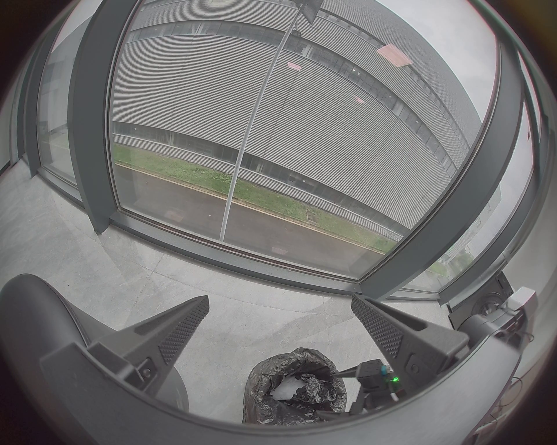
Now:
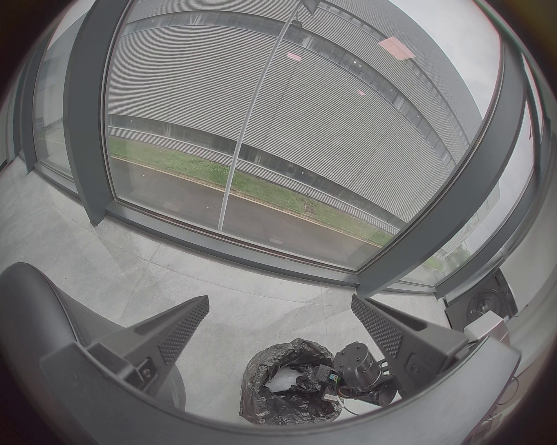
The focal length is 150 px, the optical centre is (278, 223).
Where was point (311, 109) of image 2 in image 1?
[311, 118]
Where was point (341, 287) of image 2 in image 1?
[344, 296]
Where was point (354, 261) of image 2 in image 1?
[356, 270]
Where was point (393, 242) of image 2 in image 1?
[396, 249]
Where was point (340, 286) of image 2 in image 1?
[343, 295]
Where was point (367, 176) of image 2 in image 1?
[368, 183]
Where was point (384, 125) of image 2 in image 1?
[384, 132]
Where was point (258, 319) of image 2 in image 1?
[261, 328]
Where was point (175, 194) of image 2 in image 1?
[177, 203]
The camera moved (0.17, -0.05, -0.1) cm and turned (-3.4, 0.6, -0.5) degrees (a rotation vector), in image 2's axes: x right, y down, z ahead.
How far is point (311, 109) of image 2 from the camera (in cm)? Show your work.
Match in image 1: (311, 118)
Lens distortion: too large to triangulate
Depth by eye ≈ 33.3 cm
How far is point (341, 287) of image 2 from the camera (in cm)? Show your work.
Match in image 1: (344, 296)
Lens distortion: too large to triangulate
Depth by eye ≈ 75.8 cm
